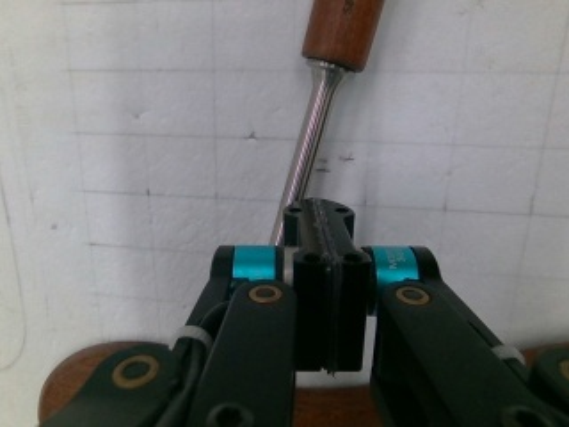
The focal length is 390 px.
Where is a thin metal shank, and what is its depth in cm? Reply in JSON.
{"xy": [328, 75], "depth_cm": 10.0}
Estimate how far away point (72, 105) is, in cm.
12.4
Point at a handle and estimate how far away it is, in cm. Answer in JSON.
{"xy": [344, 20], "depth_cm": 9.3}
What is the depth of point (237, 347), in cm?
5.3
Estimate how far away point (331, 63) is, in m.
0.097
